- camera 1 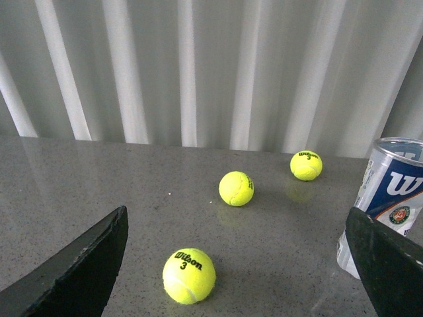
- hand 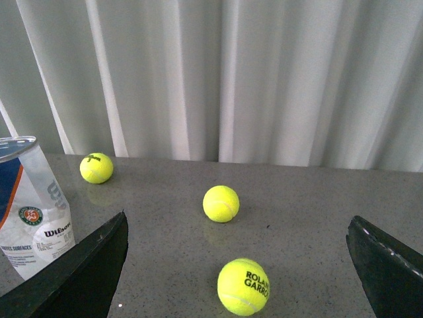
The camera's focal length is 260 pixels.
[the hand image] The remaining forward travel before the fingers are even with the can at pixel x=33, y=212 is 0.150 m.
